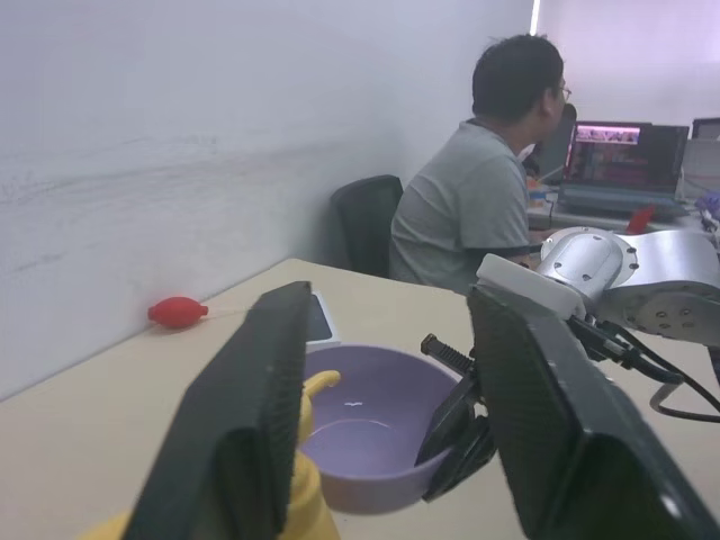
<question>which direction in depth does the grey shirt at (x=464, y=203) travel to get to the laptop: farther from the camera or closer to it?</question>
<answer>Farther.</answer>
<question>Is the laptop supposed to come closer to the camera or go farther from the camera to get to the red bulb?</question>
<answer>Closer.</answer>
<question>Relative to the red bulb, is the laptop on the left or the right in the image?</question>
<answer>Right.</answer>
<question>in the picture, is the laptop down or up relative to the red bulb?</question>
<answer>Up.</answer>
